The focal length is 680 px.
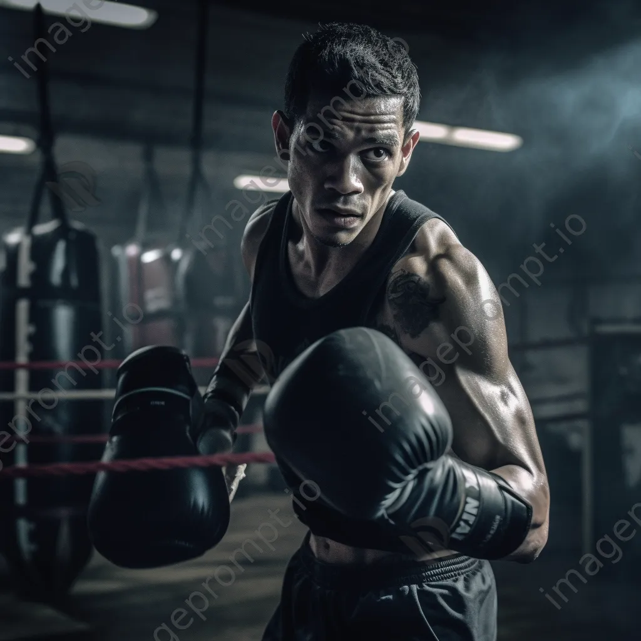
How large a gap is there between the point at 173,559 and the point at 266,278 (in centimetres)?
50

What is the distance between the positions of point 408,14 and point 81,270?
2170 millimetres

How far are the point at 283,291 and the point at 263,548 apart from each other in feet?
9.47

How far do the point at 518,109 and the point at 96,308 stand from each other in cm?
375

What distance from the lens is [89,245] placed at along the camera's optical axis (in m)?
3.36

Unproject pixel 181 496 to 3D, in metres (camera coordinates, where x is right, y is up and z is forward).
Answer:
(-0.23, -0.29, 1.12)

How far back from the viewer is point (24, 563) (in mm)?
2895

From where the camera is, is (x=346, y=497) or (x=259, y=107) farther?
(x=259, y=107)

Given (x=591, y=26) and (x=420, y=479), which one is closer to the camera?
(x=420, y=479)

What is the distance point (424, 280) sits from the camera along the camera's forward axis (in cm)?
94

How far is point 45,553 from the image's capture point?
9.50 feet

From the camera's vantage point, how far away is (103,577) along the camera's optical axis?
3207 mm

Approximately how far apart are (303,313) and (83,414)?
2.36 meters

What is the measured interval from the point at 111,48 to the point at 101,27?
11.3 inches

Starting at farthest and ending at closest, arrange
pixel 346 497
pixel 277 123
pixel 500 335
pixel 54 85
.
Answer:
pixel 54 85, pixel 277 123, pixel 500 335, pixel 346 497

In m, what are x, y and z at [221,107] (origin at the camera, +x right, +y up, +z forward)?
(-0.81, 1.73, 5.51)

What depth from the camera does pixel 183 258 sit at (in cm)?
450

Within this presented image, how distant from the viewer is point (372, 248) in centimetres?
104

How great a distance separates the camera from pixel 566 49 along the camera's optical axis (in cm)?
428

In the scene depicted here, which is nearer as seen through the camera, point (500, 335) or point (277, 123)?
point (500, 335)

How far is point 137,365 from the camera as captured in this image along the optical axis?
1.24 meters

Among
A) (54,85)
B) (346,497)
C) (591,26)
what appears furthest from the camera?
(54,85)

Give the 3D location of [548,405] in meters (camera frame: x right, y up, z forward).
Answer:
(2.29, -0.86, 6.81)
